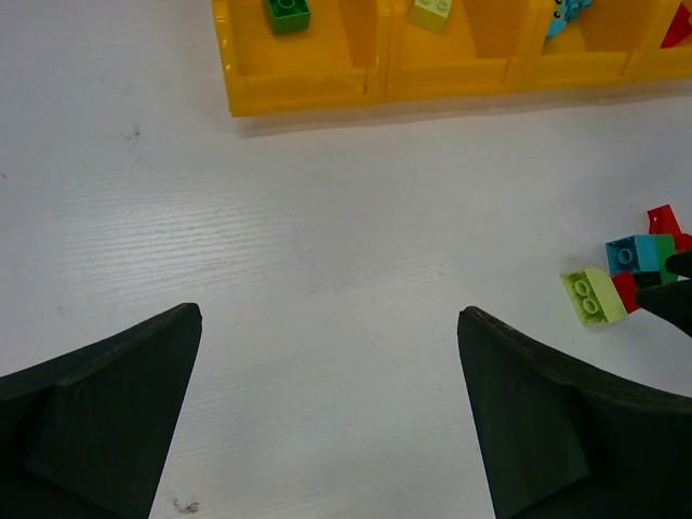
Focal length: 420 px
Need the closer of the surface at <491, 479> and the surface at <493, 225> to the camera.
A) the surface at <491, 479> B) the surface at <493, 225>
A
Along the camera's viewing axis, how much farther is the surface at <236, 175> than the surface at <131, 369>?
A) 48 centimeters B) 23 centimeters
B
Tell me the distance from the viewpoint to the surface at <682, 201>.
A) 60 centimeters B) 40 centimeters
B
